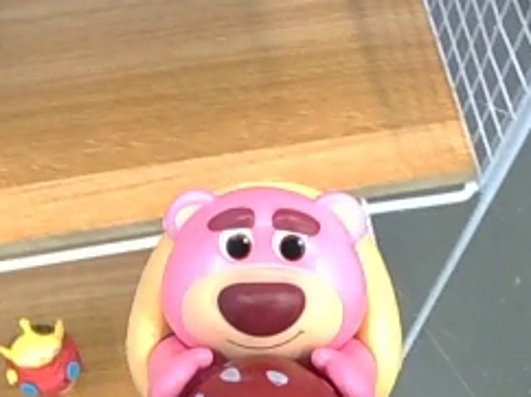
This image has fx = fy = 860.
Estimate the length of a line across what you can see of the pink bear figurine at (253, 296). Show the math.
Real span ≈ 5.0 cm
Endpoints: (137, 296), (396, 298)
Span in the image = √((396 − 137)² + (298 − 296)²) = 259 px
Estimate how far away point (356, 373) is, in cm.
14.9
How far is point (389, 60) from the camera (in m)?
0.33
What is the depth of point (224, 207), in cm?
15.2
